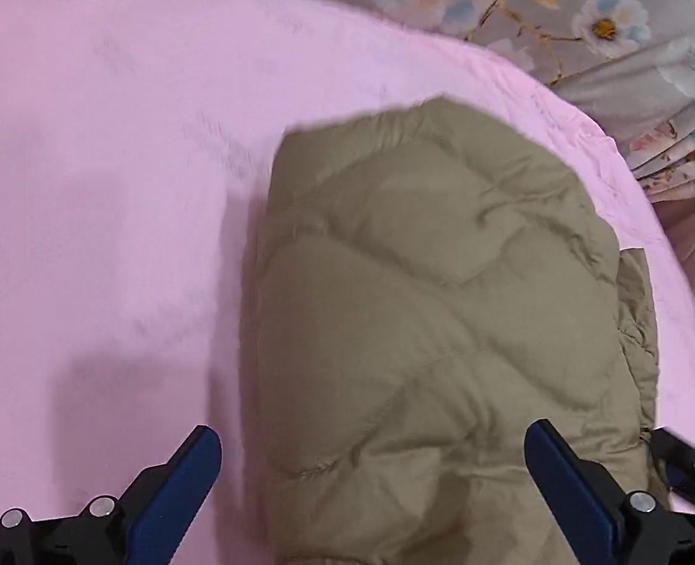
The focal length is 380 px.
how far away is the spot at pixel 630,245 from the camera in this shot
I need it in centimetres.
Roughly 52.9 cm from the viewpoint.
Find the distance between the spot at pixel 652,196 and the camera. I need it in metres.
It's 0.733 m away.
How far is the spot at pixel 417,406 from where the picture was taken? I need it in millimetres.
It's 123 mm away.
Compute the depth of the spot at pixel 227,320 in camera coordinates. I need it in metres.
About 0.195 m.
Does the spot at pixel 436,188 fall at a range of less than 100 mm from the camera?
no
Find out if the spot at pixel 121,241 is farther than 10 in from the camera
no
